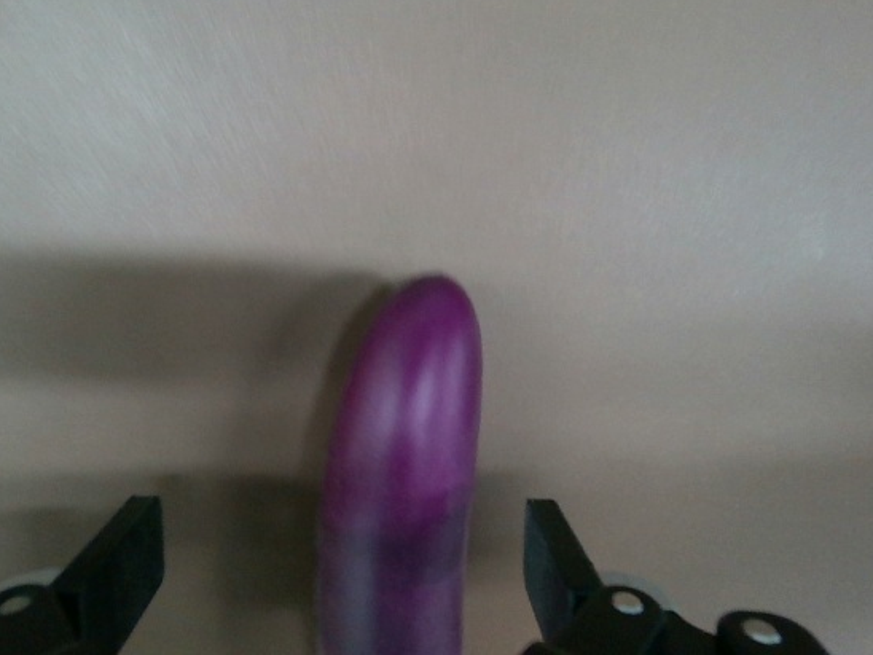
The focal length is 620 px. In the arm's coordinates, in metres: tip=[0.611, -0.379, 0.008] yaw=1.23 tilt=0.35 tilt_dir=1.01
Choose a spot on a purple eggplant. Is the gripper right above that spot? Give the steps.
Purple eggplant: at (399, 486)
Where the gripper would land: (345, 512)
Error right in the picture ~ 0.009 m
Error up in the picture ~ 0.014 m
Picture right, in the arm's axes = (cos(yaw), sin(yaw)) = (cos(1.23), sin(1.23)) = (0.334, 0.942)
Picture up, in the arm's axes = (-sin(yaw), cos(yaw)) = (-0.942, 0.334)
Move = error right * picture right + error up * picture up = 0.009 * (0.334, 0.942) + 0.014 * (-0.942, 0.334) = (-0.010, 0.013) m
New position = tip + move = (0.611, -0.379) + (-0.010, 0.013) = (0.601, -0.366) m
Distance to move = sqrt((-0.010)**2 + 0.013**2) = 0.016 m
Lined up (within 0.02 m)? 0.016 < 0.02, so yes
